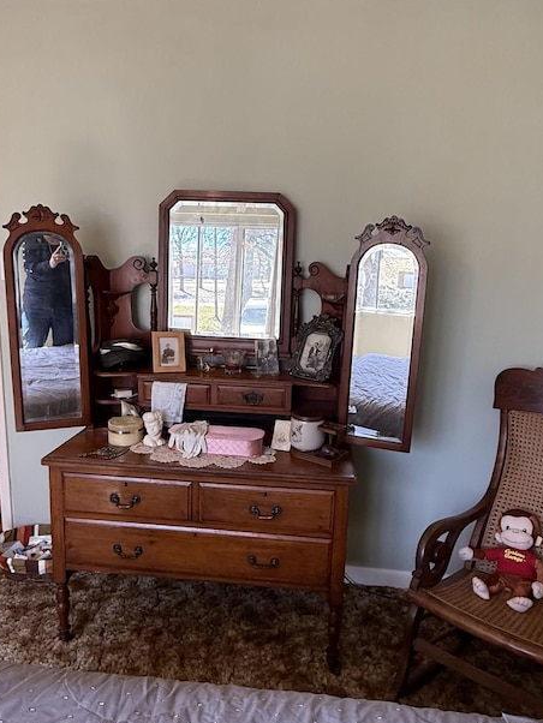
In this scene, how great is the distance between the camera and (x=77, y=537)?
203 cm

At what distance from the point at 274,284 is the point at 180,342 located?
1.50 feet

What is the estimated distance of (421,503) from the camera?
96.0 inches

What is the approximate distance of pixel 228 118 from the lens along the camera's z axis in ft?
7.31

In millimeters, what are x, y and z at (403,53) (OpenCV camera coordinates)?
(513, -1203, 2098)

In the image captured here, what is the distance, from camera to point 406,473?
7.94 ft

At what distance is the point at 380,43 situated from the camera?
210 cm

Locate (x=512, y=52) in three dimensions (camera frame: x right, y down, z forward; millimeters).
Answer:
(913, -1174, 2040)

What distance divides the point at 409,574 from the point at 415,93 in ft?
6.77

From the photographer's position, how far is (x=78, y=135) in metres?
2.32

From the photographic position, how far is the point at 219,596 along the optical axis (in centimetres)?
240

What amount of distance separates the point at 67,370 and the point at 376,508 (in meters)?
1.47

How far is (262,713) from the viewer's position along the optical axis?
1.08 meters

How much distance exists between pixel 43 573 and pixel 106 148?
1.90 metres

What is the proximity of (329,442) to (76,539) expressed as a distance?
1.01 m

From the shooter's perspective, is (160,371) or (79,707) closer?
(79,707)

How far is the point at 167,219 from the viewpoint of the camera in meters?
2.26

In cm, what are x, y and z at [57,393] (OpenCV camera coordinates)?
(-87, 13, 220)

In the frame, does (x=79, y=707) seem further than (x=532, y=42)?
No

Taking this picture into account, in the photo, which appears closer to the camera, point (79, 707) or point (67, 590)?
point (79, 707)

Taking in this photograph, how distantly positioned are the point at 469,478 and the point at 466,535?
0.26 m
